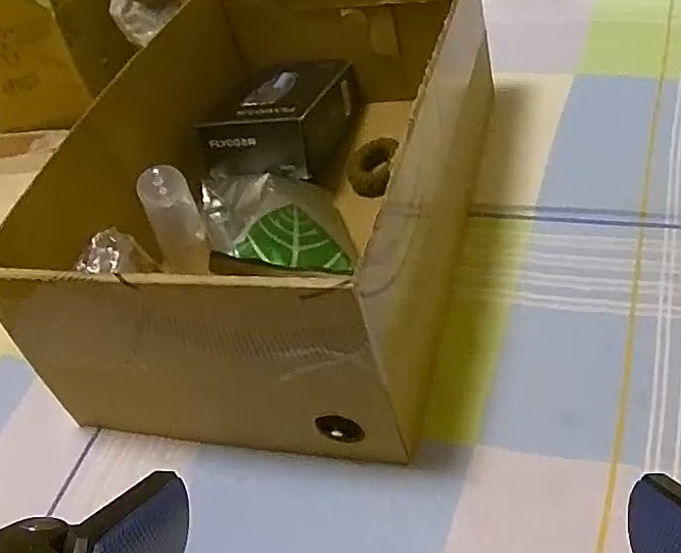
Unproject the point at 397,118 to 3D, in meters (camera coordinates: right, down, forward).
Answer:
(0.044, -0.125, 0.596)

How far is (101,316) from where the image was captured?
0.349m

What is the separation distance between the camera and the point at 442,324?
427 mm

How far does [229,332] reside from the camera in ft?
1.080

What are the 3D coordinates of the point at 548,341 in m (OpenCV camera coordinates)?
(0.114, 0.036, 0.410)

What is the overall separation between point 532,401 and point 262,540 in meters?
0.156

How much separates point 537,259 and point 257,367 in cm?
20.1

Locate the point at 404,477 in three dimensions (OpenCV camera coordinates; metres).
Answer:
(0.031, 0.100, 0.370)

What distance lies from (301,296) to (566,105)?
352 mm

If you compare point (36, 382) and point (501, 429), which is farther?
point (36, 382)

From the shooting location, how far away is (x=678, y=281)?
416 mm

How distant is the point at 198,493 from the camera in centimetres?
39.3

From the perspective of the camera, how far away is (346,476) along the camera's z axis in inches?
14.91

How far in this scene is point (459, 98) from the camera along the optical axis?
454 mm

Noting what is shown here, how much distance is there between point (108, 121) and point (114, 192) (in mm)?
46

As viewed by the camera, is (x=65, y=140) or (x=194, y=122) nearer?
(x=65, y=140)

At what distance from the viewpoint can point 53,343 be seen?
1.249 feet

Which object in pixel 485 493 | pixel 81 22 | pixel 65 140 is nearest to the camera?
pixel 485 493

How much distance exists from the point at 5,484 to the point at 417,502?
25.5 centimetres

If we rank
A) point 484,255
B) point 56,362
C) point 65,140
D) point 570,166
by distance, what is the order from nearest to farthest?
point 56,362 < point 65,140 < point 484,255 < point 570,166

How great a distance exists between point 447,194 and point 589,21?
0.330 m

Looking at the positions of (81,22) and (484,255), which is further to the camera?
(81,22)

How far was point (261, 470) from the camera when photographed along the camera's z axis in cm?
39.3
